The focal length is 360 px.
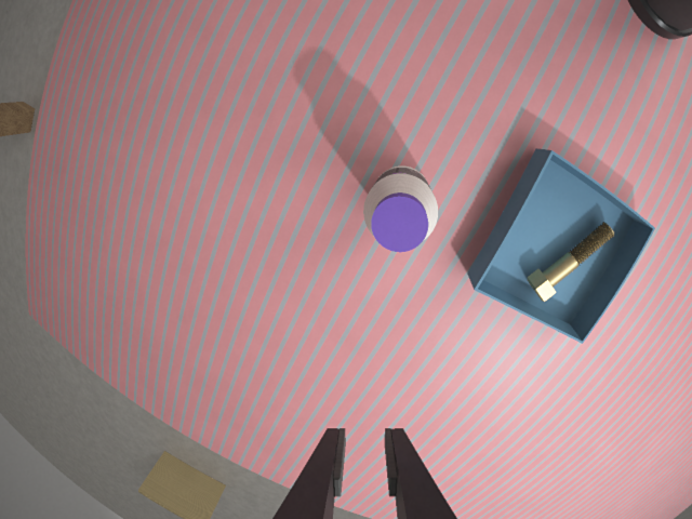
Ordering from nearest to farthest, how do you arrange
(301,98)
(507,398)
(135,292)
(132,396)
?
(301,98) < (507,398) < (135,292) < (132,396)

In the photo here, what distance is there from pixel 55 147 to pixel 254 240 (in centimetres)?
29.7

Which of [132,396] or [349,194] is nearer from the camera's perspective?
[349,194]

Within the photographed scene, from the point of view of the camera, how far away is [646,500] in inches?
14.52

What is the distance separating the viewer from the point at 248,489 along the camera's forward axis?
6.060 ft

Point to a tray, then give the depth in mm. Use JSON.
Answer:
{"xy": [553, 237], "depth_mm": 263}

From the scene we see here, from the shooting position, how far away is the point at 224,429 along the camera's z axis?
0.41 meters

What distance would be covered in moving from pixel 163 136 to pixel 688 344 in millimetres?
614

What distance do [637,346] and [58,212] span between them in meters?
0.70

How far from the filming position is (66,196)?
0.34m

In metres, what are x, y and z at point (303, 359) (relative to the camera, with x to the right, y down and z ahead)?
(-0.044, 0.101, 0.347)

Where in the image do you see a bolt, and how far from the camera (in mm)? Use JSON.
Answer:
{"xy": [569, 262], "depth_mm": 249}

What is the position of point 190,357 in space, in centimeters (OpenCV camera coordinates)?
(-18.1, 11.3, 37.5)

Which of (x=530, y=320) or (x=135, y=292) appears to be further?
(x=135, y=292)

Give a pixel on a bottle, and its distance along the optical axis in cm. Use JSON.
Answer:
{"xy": [400, 210], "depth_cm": 17.9}

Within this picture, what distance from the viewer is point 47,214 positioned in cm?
35.1

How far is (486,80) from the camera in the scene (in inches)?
9.24

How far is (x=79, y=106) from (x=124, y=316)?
254mm

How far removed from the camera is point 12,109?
1086 mm

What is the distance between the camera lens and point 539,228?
0.26 metres
